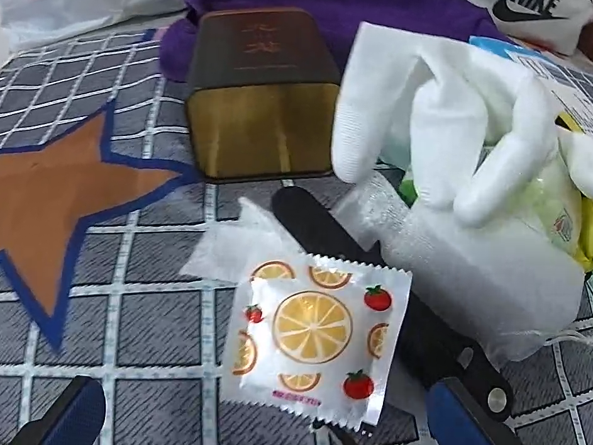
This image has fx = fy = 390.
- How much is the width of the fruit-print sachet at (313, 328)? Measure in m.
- Approximately 0.062 m
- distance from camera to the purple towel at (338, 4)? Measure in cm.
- Approximately 37.5 cm
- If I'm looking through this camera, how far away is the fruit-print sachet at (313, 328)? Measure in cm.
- Approximately 14.0 cm
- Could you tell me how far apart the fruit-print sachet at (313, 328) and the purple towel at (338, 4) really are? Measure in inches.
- Approximately 16.3 in
